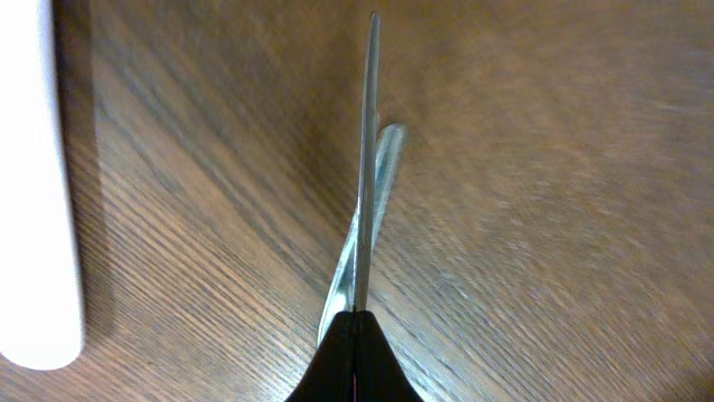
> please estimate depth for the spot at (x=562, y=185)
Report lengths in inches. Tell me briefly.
Roughly 4.5 inches.
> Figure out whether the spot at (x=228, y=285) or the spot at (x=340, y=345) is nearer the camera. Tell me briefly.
It's the spot at (x=340, y=345).
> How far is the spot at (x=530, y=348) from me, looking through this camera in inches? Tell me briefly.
Maybe 5.1 inches.
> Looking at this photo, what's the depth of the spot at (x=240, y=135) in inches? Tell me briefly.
Somewhere near 4.0 inches.
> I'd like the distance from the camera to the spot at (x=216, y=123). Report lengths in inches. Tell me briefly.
The depth is 3.9 inches.
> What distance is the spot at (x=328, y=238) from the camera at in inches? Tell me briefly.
About 4.4 inches.
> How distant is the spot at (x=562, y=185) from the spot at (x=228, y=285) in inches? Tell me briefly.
That's roughly 4.3 inches.
